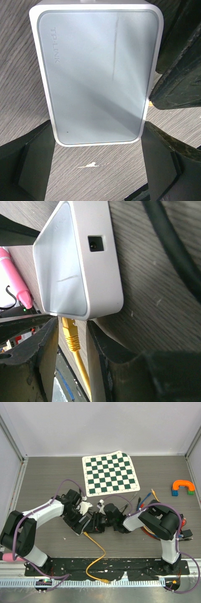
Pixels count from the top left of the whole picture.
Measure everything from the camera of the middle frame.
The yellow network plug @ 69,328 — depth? 148 mm
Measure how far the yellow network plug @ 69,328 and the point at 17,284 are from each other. 270 mm
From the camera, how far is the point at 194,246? 72 mm
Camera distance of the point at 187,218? 71 mm
